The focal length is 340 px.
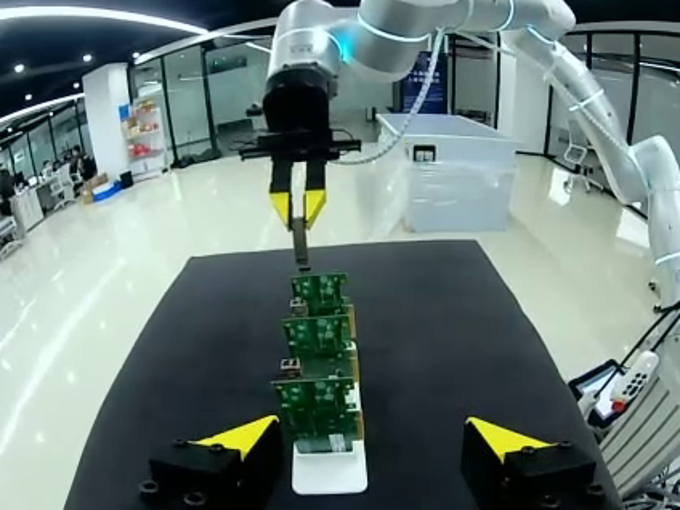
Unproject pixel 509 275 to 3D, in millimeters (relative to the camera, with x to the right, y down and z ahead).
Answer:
(1113, 113, 2033)

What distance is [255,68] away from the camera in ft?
16.311

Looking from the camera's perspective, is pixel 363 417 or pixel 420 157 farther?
pixel 420 157

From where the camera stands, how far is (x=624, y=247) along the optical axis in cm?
234.6

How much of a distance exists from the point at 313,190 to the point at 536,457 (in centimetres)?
32.1

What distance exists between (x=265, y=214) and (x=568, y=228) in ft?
9.478

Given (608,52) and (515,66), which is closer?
(608,52)

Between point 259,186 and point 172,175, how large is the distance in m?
2.334

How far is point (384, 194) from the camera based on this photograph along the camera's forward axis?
2986mm

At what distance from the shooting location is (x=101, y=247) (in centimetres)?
302.5

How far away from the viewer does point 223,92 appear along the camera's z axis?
5.089 metres

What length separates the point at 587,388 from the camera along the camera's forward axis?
27.88 inches

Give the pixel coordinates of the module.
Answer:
(297, 241)

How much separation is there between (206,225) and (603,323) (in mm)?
3319

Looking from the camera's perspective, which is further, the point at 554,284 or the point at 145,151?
the point at 145,151

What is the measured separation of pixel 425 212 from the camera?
243.8 centimetres

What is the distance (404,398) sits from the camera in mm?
393

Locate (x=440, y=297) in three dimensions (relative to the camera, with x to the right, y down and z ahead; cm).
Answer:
(17.8, 7.4, 58.0)
